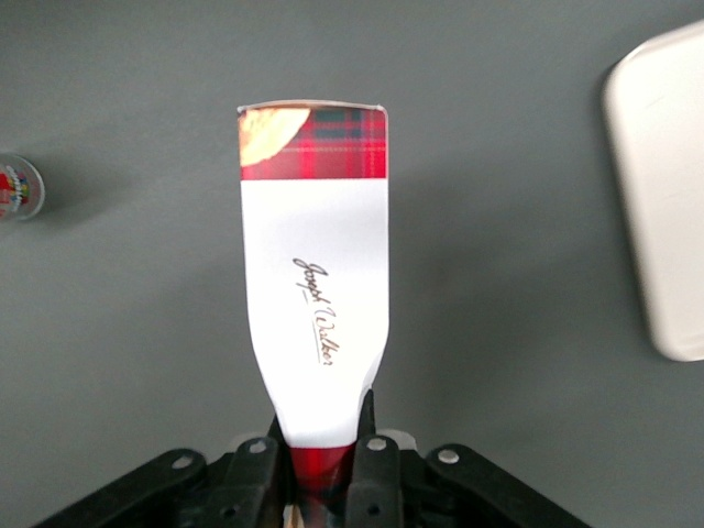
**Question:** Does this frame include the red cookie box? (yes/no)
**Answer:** Yes

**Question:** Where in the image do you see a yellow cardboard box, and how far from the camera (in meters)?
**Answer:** I can't answer that: there isn't a yellow cardboard box in the photo.

